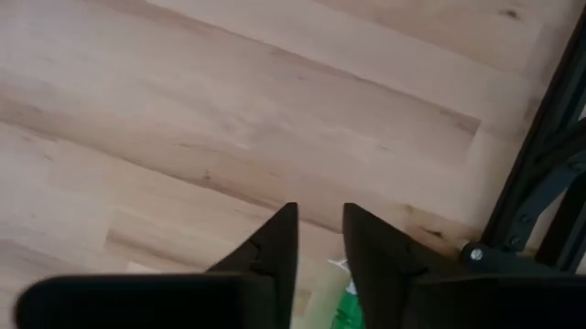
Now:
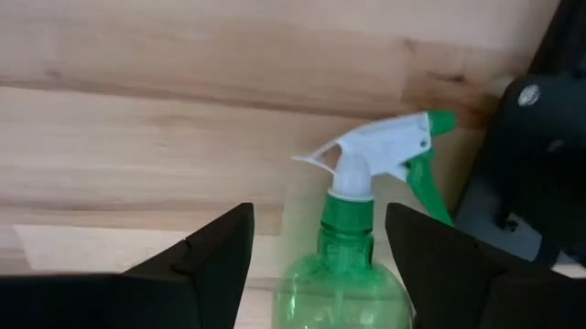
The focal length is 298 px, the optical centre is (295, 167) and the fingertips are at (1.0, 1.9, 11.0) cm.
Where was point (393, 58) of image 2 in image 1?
[398, 214]
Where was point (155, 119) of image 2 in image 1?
[248, 215]
